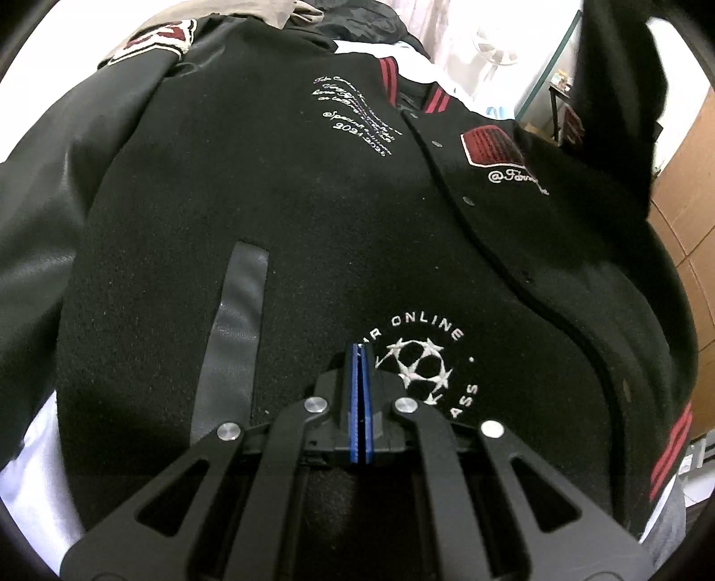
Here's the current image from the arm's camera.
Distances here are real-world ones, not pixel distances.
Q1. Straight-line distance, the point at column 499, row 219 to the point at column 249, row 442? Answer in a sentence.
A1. As the crow flies, the point at column 499, row 219 to the point at column 249, row 442 is 10.3 in.

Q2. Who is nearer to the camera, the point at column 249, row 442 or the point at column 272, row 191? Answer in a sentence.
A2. Weighing the point at column 249, row 442 against the point at column 272, row 191 for camera distance, the nearer is the point at column 249, row 442.

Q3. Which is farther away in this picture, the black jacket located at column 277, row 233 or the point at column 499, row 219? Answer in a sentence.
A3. As for the black jacket located at column 277, row 233 and the point at column 499, row 219, the farther away is the point at column 499, row 219.

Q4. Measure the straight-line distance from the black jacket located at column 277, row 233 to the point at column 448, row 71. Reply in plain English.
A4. Straight-line distance, the black jacket located at column 277, row 233 to the point at column 448, row 71: 73.2 in.

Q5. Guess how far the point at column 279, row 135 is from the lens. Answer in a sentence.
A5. From the viewpoint of this photo, the point at column 279, row 135 is 6.8 in away.

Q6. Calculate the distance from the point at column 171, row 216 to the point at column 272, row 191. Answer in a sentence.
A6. The distance from the point at column 171, row 216 to the point at column 272, row 191 is 2.5 in.

